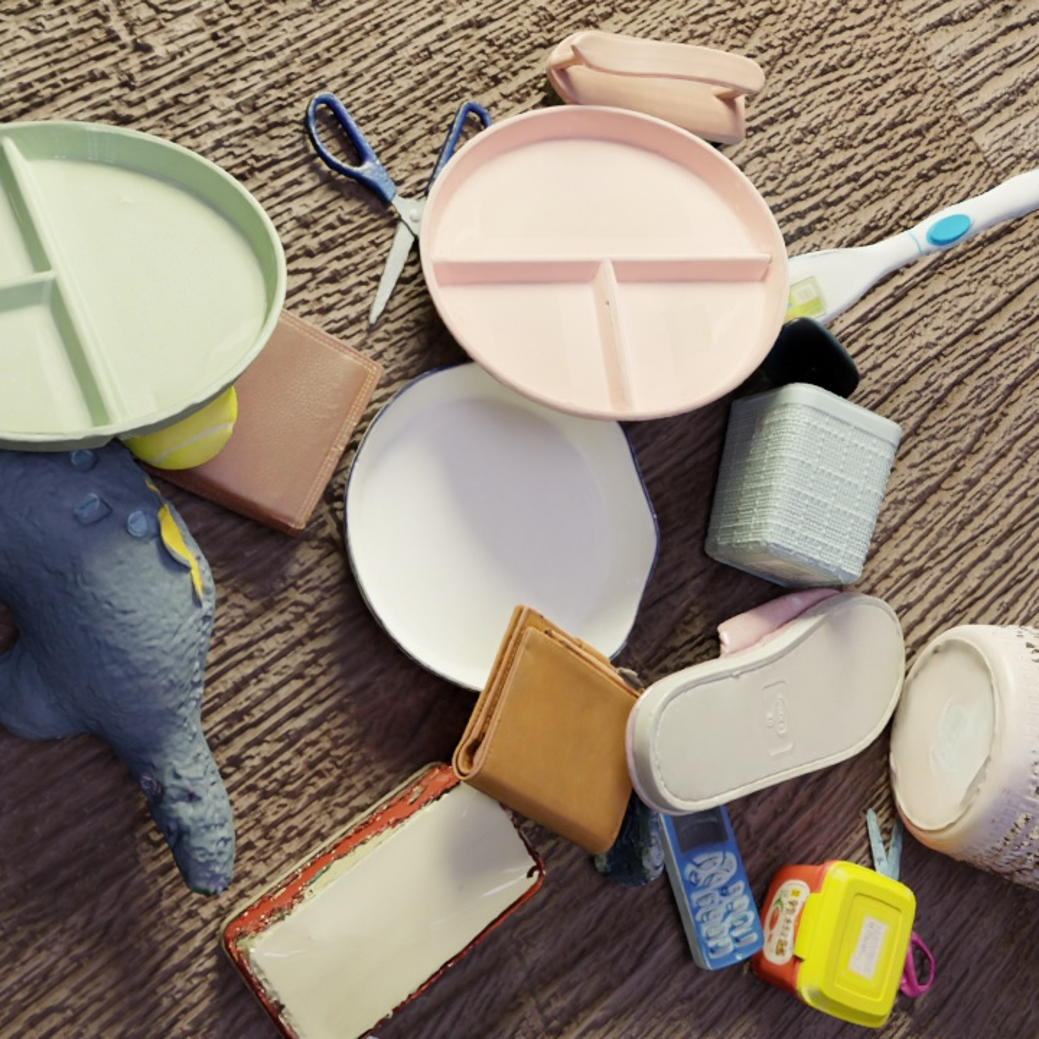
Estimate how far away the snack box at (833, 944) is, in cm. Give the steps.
Opposite edges: (854, 862), (814, 1009)
True size ≈ 9.7 cm
Size in the image = sqrt((854 - 814)^2 + (1009 - 862)^2) = 152 px
Focal length ≈ 1320 px
Depth = focal length * true size / size in the image = 1320 * 9.7 / 152 = 84.2 cm
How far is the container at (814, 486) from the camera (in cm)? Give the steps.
Opposite edges: (824, 388), (769, 581)
True size ≈ 13.4 cm
Size in the image = sqrt((824 - 769)^2 + (581 - 388)^2) = 201 px
Depth = focal length * true size / size in the image = 1320 * 13.4 / 201 = 88.0 cm
